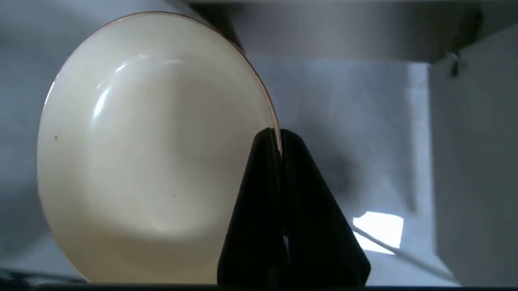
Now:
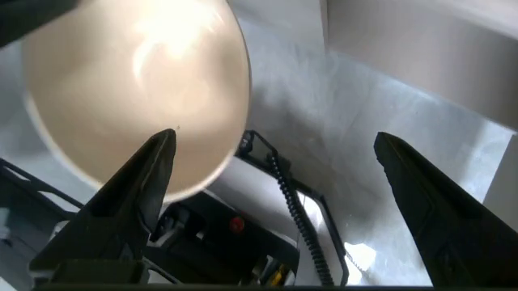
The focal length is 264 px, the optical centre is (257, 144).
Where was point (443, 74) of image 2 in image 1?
[351, 39]
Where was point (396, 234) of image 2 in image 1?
[382, 192]
